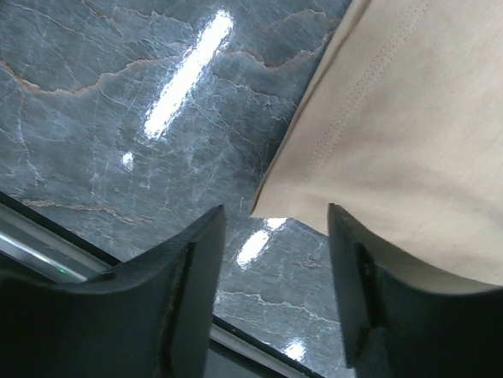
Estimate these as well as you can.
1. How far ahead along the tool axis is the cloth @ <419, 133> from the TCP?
4.5 cm
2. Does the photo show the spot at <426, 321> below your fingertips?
yes
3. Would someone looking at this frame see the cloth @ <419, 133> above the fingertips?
yes
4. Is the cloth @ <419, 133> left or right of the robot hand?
right
